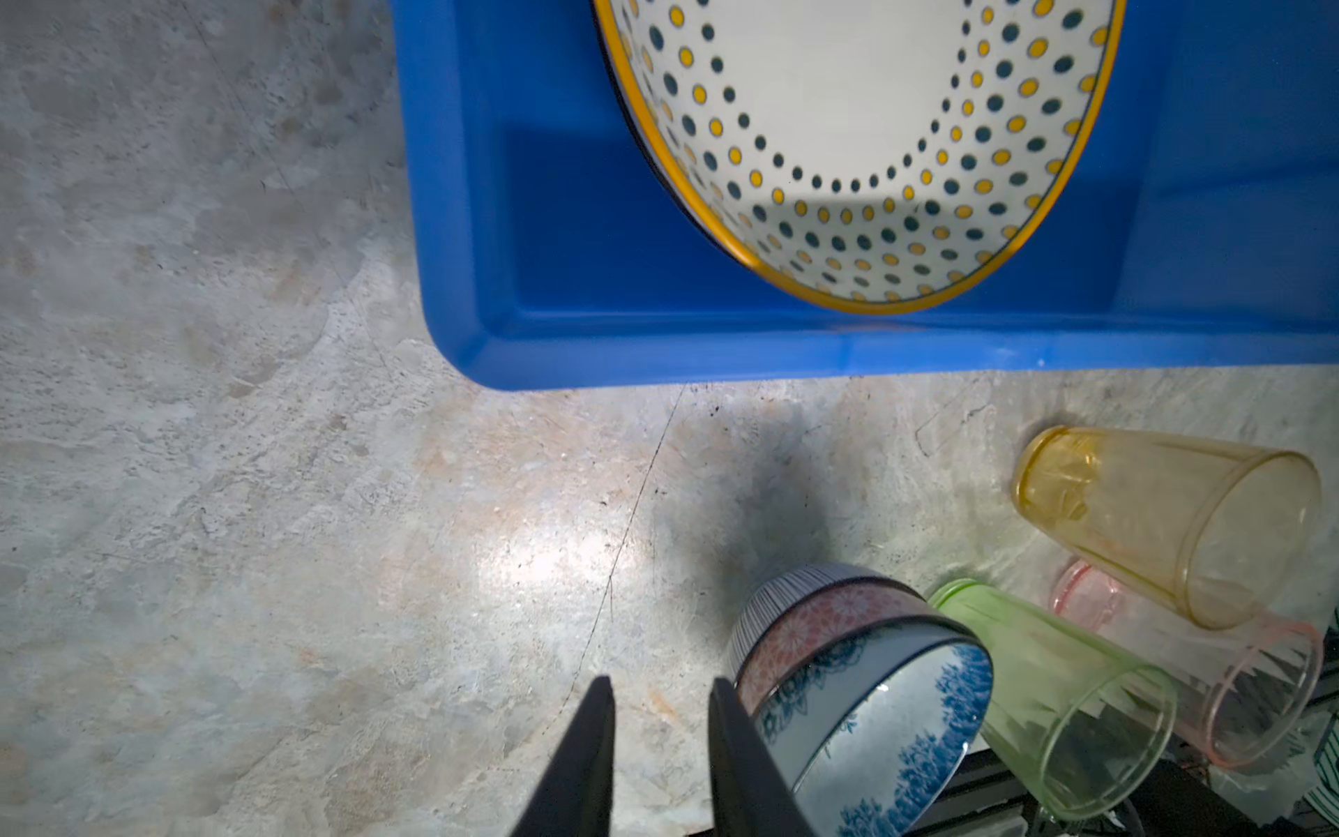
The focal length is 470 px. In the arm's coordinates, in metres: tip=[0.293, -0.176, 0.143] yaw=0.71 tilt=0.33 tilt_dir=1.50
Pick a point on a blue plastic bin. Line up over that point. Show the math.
Blue plastic bin: at (1178, 266)
Going straight down, the gripper lands at: (587, 475)
Gap right in the picture ≈ 0.304 m
Gap up in the picture ≈ 0.092 m
Picture right, in the arm's axes = (cos(yaw), sin(yaw)) = (cos(0.71), sin(0.71)) = (0.758, 0.652)
Picture up, in the arm's axes = (-sin(yaw), cos(yaw)) = (-0.652, 0.758)
Move = gap right × picture right + gap up × picture up = 0.304 × (0.758, 0.652) + 0.092 × (-0.652, 0.758) = (0.170, 0.268) m
Goal = tip + move = (0.293, -0.176) + (0.170, 0.268) = (0.463, 0.092) m
Distance to move = √(0.170² + 0.268²) = 0.317 m
Lined up before moving (within 0.02 m)? 0.317 ≥ 0.02, so no
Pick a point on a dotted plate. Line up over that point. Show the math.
Dotted plate: at (862, 137)
Going straight down, the gripper lands at: (587, 475)
Gap right in the picture ≈ 0.105 m
Gap up in the picture ≈ 0.131 m
Picture right, in the arm's axes = (cos(yaw), sin(yaw)) = (cos(0.71), sin(0.71)) = (0.758, 0.652)
Picture up, in the arm's axes = (-sin(yaw), cos(yaw)) = (-0.652, 0.758)
Move = gap right × picture right + gap up × picture up = 0.105 × (0.758, 0.652) + 0.131 × (-0.652, 0.758) = (-0.006, 0.168) m
Goal = tip + move = (0.293, -0.176) + (-0.006, 0.168) = (0.287, -0.008) m
Distance to move = √((-0.006)² + 0.168²) = 0.168 m
Lined up before moving (within 0.02 m)? 0.168 ≥ 0.02, so no
